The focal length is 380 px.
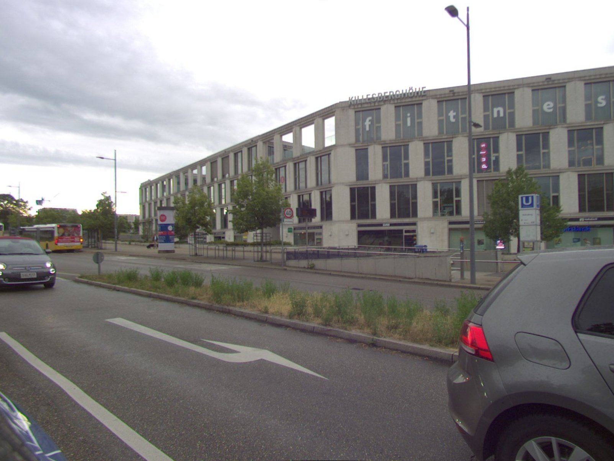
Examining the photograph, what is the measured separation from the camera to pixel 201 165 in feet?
226

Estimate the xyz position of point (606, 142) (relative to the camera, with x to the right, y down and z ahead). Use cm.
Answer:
(2623, -749, 3217)

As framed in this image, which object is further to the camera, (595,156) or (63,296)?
(595,156)

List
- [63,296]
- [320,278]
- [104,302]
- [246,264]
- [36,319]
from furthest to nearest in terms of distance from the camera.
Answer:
[246,264], [320,278], [63,296], [104,302], [36,319]

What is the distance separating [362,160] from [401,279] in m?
29.4

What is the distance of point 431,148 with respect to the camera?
3748 cm

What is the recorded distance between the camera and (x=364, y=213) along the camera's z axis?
141 feet

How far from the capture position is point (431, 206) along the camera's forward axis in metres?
37.4

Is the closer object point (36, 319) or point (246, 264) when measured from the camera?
point (36, 319)

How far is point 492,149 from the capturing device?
3568 cm

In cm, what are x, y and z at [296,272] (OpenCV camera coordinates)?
(-49, 208, 1947)

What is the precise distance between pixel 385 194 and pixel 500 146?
1166cm

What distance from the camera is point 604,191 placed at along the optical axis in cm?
3604

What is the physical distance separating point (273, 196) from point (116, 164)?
987 inches

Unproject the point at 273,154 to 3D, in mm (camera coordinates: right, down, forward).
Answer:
(-4285, -9655, 50429)

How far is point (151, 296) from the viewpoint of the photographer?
9750mm

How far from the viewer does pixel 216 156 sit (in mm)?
64331

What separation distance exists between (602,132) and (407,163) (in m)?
17.1

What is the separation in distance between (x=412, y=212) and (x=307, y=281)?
25.3 metres

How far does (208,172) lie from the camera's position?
6627cm

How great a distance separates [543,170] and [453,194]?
9.15 m

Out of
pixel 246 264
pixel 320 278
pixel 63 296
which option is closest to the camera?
pixel 63 296

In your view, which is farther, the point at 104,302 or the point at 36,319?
the point at 104,302
